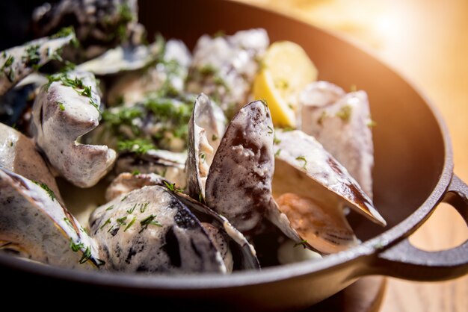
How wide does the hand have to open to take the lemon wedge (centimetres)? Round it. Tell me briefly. 4 cm or so.
